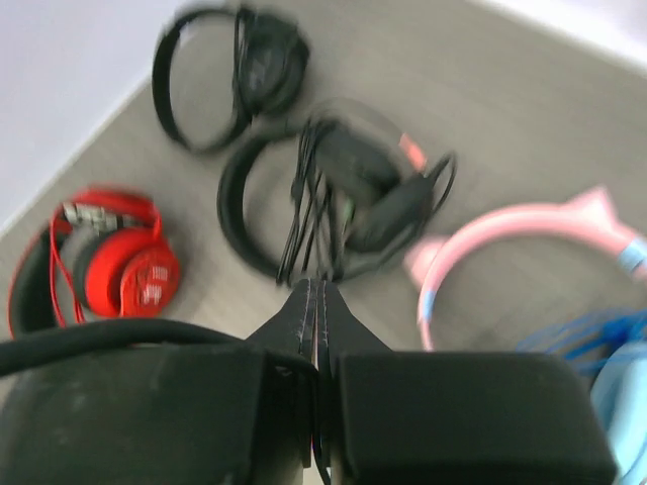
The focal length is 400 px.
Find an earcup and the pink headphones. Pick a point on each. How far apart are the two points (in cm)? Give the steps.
Earcup: at (405, 207), depth ≈ 29.1 cm
Pink headphones: at (584, 219), depth ≈ 29.6 cm
Gap across the image ≈ 13.7 cm
Depth gap = 29.6 - 29.1 = 0.5 cm
Distance = √(gap across the image² + depth gap²) = √(13.7² + 0.5²) = 13.7 cm
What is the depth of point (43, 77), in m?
0.459
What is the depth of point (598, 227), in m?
0.292
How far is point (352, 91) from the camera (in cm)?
40.7
